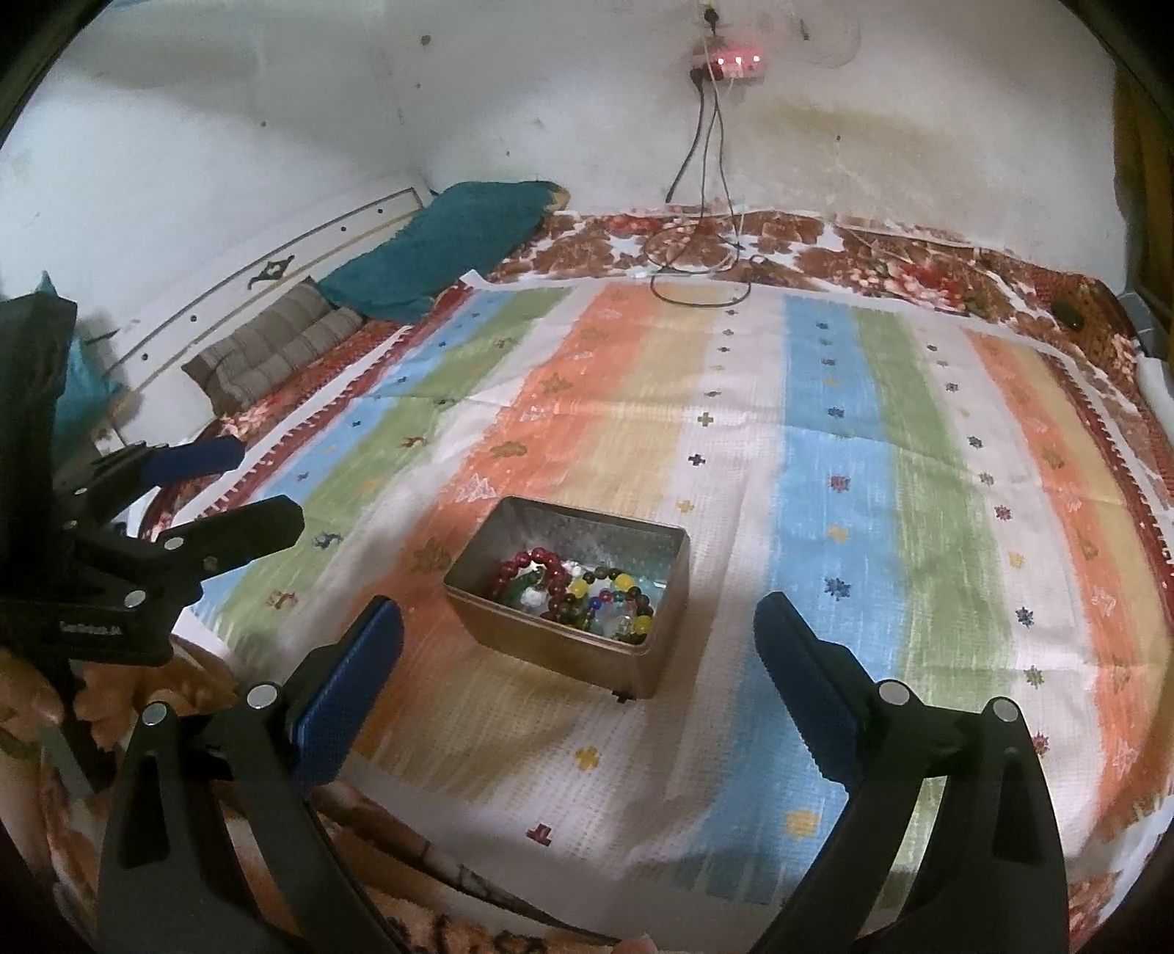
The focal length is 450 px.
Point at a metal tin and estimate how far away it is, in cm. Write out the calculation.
Position in the image: (654, 551)
Edge pixels: (540, 665), (591, 512)
Size in pixels = sqrt((591 - 540)**2 + (665 - 512)**2) = 161 px
True size ~ 11.3 cm
Distance from the camera = focal length * true size / size in pixels = 450 * 11.3 / 161 = 31.6 cm
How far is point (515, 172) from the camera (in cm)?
108.5
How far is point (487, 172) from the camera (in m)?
1.107
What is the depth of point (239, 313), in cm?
77.3
